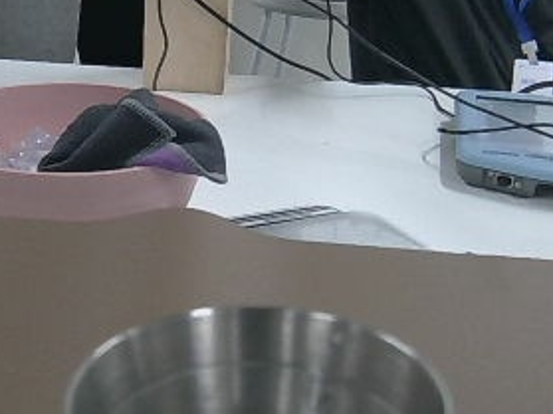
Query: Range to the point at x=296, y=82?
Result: Around 112.3 cm.
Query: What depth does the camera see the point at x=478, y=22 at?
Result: Around 133.6 cm.
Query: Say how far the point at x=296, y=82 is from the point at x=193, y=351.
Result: Around 100.3 cm.
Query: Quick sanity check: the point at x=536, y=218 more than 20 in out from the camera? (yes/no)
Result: Yes.
